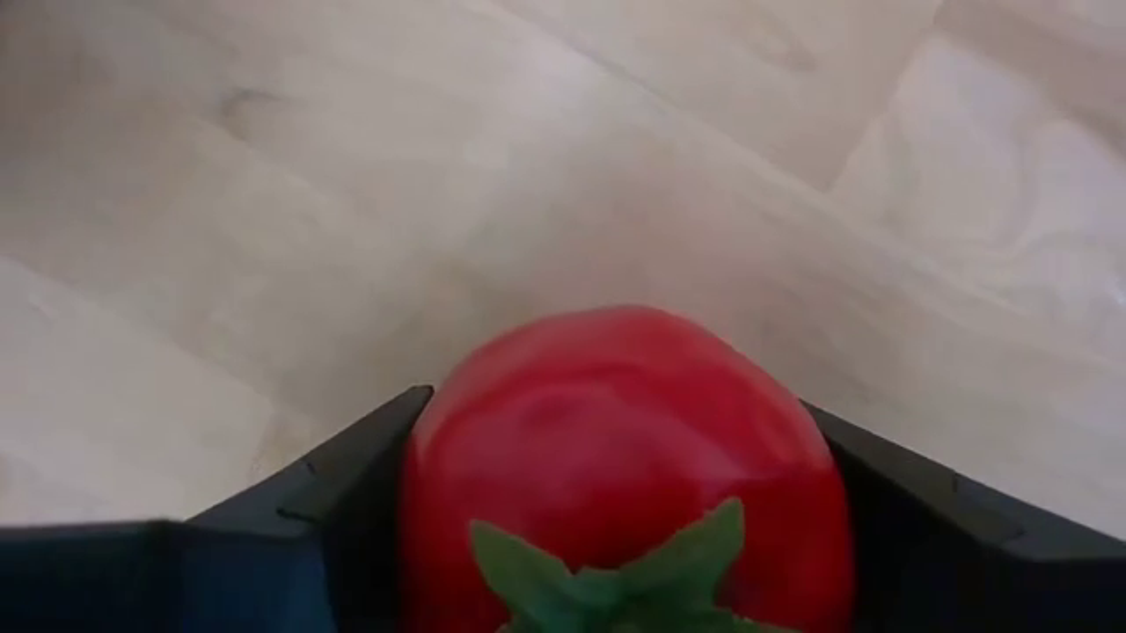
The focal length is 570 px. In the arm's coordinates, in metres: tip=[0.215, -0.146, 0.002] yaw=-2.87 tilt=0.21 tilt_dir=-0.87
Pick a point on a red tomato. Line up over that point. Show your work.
Red tomato: at (625, 466)
Going straight down, the gripper lands at: (620, 414)
Gap right in the picture ≈ 0.000 m
Gap up in the picture ≈ 0.008 m (measured in the arm's xy plane; from this camera angle, the point appears below the landing spot)
Picture right, in the arm's axes = (cos(yaw), sin(yaw)) = (cos(-2.87), sin(-2.87)) = (-0.963, -0.268)
Picture up, in the arm's axes = (-sin(yaw), cos(yaw)) = (0.268, -0.963)
Move = gap right * picture right + gap up * picture up = 0.000 * (-0.963, -0.268) + 0.008 * (0.268, -0.963) = (0.002, -0.008) m
New position = tip + move = (0.215, -0.146) + (0.002, -0.008) = (0.217, -0.154) m
Length of the move = sqrt(0.002^2 + (-0.008)^2) = 0.008 m
Already lined up (within 0.02 m)? 0.008 < 0.02, so yes
